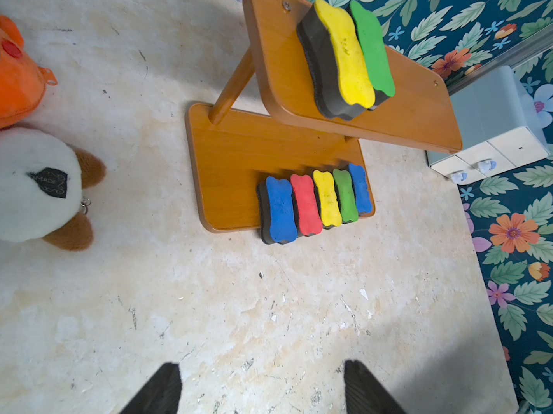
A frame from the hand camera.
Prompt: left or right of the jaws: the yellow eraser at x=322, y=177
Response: Hmm, right.

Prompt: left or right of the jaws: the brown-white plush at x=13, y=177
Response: Hmm, left.

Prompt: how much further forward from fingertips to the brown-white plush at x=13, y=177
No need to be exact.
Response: Roughly 10 cm.

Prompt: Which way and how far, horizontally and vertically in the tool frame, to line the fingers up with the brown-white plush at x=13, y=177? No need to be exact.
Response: You'd move 16 cm left and 4 cm up.

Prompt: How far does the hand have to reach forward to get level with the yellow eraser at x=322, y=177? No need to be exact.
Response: About 27 cm.

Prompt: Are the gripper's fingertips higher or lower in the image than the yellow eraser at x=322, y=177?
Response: In the image, the gripper's fingertips appear lower than the yellow eraser at x=322, y=177.

